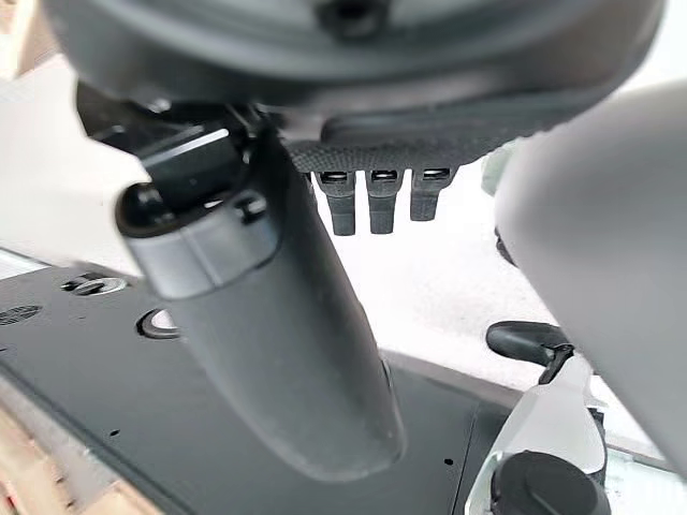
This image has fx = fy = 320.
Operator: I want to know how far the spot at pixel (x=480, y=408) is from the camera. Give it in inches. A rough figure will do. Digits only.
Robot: 22
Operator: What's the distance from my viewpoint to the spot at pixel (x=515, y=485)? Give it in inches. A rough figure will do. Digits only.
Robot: 11
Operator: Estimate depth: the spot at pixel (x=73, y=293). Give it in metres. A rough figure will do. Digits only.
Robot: 0.97
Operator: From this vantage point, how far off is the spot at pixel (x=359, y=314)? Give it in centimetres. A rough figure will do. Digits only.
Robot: 7
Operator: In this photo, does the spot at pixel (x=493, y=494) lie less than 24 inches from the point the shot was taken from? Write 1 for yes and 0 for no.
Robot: 1
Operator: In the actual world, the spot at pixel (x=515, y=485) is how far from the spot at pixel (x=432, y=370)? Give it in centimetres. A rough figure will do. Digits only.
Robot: 32
